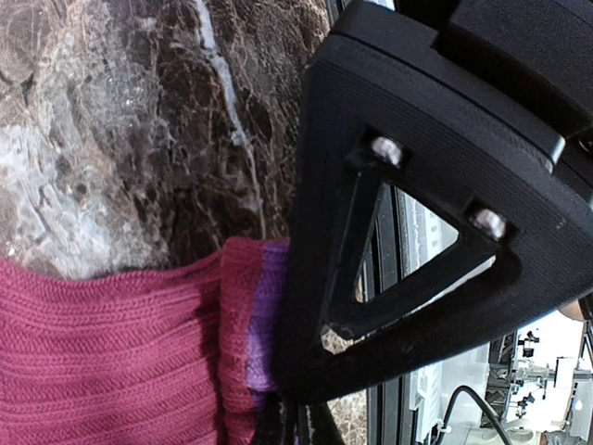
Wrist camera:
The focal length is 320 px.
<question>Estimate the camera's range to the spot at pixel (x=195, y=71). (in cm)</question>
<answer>8.5 centimeters</answer>
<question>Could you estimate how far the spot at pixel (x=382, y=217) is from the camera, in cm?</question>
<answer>16.5 centimeters</answer>
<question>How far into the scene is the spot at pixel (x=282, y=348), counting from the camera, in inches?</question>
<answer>2.8 inches</answer>
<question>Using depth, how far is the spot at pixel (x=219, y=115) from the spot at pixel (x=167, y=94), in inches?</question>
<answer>0.7 inches</answer>
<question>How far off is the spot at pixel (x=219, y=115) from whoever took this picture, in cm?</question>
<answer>9.2 centimeters</answer>
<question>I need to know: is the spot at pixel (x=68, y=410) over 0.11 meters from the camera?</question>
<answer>no</answer>
